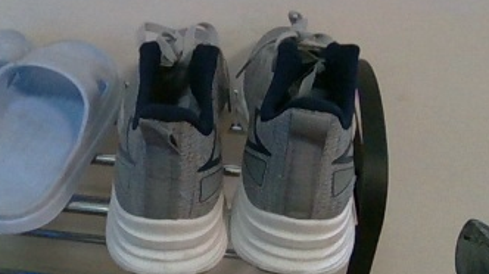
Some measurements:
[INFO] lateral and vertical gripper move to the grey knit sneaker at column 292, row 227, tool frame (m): 0.070 to the right; 0.182 down
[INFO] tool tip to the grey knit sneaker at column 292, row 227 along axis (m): 0.204
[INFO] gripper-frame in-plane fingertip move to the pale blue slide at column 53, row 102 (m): 0.104 to the left; 0.176 down
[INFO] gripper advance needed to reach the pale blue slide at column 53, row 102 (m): 0.349
